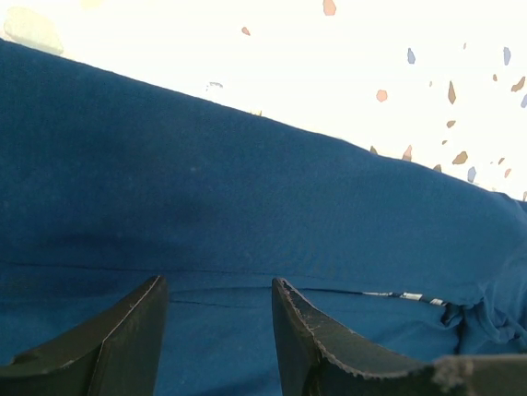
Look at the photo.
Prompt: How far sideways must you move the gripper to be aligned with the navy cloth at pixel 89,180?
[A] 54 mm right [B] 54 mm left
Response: B

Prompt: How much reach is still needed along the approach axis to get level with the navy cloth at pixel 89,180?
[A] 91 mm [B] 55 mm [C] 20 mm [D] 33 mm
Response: D

